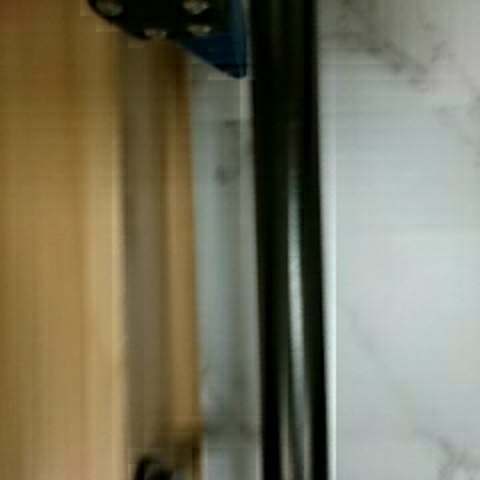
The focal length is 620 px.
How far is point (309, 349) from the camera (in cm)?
18.3
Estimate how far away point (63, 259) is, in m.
0.143
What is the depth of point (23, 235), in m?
0.143
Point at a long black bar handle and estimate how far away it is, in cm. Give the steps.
Position in the image: (291, 345)
Opposite edges: (258, 240), (320, 239)
Span in pixels = sqrt((320 - 258)^2 + (240 - 239)^2) = 62 px
Physical span ≈ 1.9 cm
Distance = focal length * physical span / span in pixels = 620 * 1.9 / 62 = 19.0 cm
